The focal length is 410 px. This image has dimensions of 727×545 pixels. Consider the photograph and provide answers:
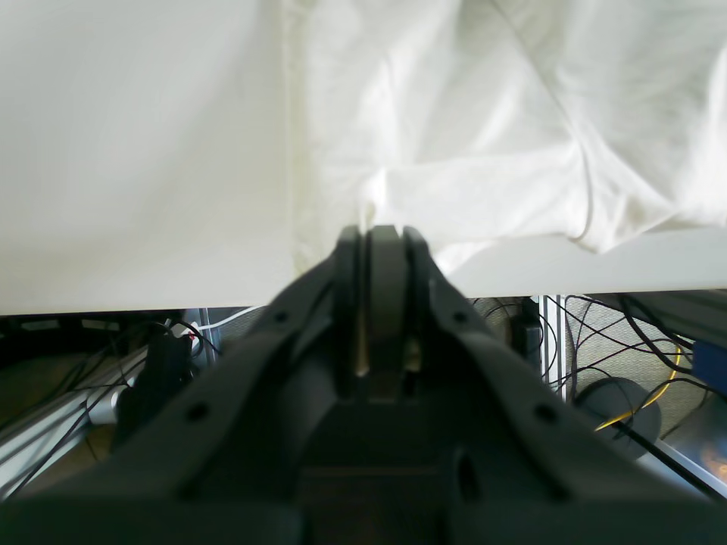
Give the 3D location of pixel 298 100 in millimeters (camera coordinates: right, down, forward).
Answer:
(-32, -86, 207)

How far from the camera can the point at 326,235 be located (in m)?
0.209

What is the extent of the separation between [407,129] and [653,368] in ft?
3.687

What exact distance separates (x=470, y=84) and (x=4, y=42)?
0.238 meters

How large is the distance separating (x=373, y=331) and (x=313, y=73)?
154 millimetres

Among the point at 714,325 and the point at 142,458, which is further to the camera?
the point at 714,325

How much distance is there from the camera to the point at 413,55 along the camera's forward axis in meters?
0.200

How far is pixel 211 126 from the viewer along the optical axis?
0.214 meters

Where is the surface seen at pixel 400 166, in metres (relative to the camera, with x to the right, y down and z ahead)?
(0.019, -0.052, 0.203)

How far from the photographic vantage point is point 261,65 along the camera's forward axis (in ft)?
0.685

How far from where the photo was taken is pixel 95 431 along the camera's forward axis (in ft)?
1.719

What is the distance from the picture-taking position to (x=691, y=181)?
0.677 ft

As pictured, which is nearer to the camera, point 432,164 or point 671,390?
point 432,164

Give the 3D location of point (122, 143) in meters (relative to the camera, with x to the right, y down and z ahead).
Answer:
(-0.125, -0.067, 0.218)

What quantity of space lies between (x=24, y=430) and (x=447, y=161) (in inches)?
18.87

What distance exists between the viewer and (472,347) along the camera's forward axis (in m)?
0.075

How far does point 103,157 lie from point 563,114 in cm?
23.7

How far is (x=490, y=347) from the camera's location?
7.6 cm

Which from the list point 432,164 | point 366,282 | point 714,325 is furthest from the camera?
point 714,325

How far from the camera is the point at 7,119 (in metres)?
0.219

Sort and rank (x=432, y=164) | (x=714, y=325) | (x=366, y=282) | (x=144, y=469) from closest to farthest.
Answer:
1. (x=144, y=469)
2. (x=366, y=282)
3. (x=432, y=164)
4. (x=714, y=325)

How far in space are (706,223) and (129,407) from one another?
2.222ft

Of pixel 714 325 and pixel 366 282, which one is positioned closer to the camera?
pixel 366 282
